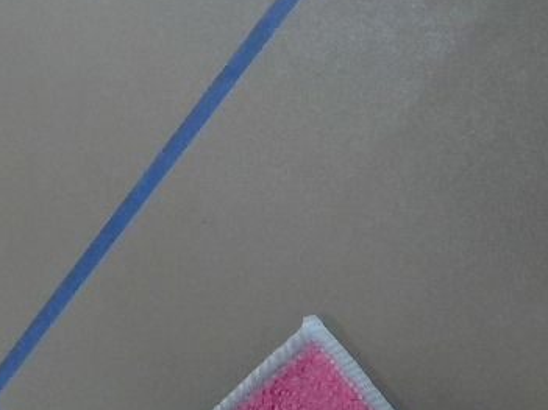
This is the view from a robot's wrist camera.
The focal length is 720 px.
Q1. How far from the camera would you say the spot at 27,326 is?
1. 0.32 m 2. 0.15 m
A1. 1

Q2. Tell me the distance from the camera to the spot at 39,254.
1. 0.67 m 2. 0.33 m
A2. 2

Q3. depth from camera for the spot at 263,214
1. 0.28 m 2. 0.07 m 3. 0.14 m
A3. 1

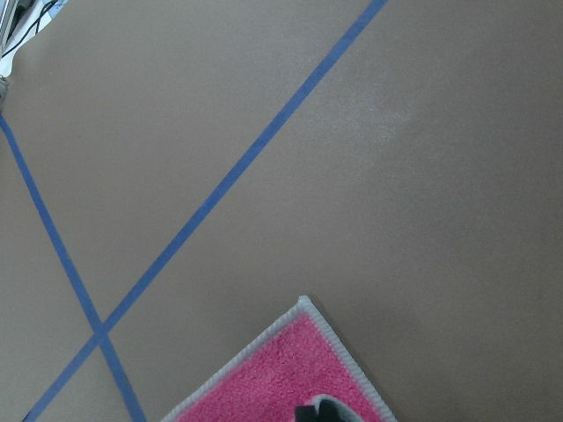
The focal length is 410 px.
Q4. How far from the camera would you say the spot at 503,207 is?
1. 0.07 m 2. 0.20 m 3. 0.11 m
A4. 2

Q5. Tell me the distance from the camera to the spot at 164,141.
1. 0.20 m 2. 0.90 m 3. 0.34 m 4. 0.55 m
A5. 3

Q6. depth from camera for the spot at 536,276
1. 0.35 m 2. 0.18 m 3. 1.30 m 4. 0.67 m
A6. 2

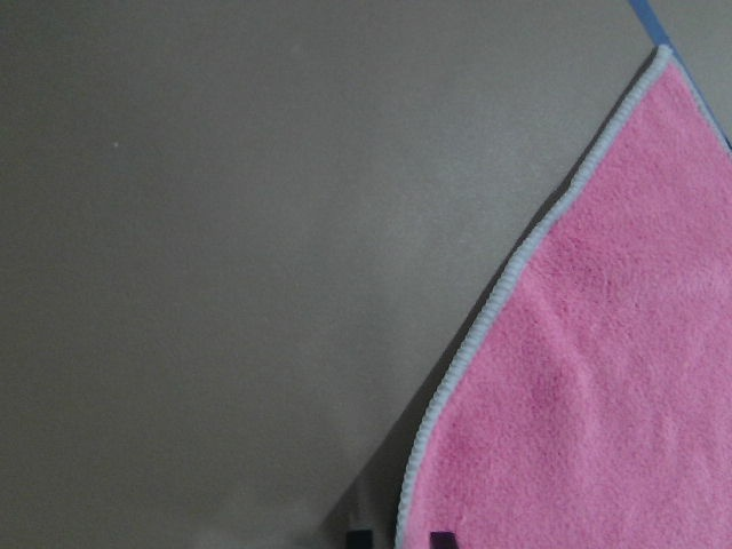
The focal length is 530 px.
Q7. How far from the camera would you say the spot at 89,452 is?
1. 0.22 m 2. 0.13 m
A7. 2

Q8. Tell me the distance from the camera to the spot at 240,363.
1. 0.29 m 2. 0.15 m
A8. 2

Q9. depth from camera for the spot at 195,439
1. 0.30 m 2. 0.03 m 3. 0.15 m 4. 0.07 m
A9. 3

